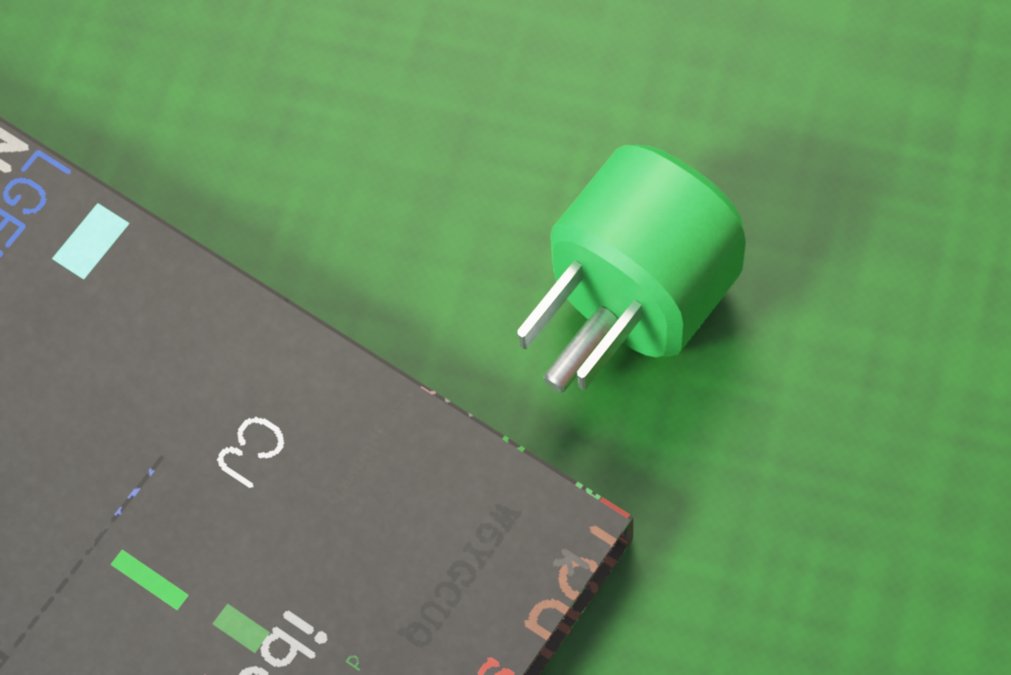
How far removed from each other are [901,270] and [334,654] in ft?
0.414

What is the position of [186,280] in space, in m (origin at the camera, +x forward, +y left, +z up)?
(0.405, 0.057, 0.010)

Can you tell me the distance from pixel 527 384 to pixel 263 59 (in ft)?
0.281

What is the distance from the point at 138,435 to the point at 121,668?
0.137ft

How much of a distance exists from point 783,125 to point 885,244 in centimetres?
3.1

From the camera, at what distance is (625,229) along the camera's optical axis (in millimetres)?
380

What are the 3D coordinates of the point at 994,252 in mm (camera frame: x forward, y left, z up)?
(414, -90, 16)

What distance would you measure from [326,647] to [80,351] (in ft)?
0.234

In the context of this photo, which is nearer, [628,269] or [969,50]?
[628,269]

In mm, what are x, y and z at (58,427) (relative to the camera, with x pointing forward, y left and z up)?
(395, 79, -16)

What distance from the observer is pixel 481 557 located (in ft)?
1.253

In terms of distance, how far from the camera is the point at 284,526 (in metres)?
0.386

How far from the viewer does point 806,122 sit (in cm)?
42.6

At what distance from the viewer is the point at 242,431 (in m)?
0.393

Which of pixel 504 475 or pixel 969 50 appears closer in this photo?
pixel 504 475

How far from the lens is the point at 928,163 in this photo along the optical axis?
1.383 feet

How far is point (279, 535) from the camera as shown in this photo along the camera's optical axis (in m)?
0.385

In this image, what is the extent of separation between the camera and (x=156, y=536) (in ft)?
1.267

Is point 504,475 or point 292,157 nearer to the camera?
point 504,475

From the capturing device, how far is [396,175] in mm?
426

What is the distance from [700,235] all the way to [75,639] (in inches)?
4.95
